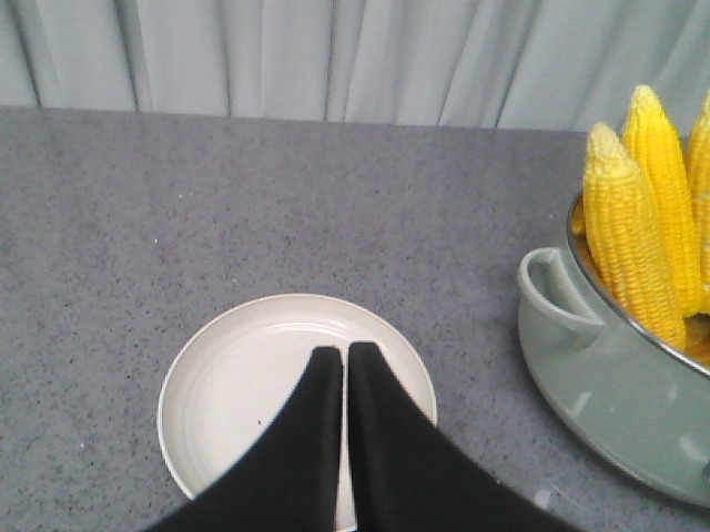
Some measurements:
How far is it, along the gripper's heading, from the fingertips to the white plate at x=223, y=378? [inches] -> 10.0 inches along the approach axis.
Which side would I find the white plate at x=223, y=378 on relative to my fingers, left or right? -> Should be left.
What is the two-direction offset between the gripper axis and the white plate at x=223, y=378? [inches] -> Move 3.5 inches left and 7.1 inches down.
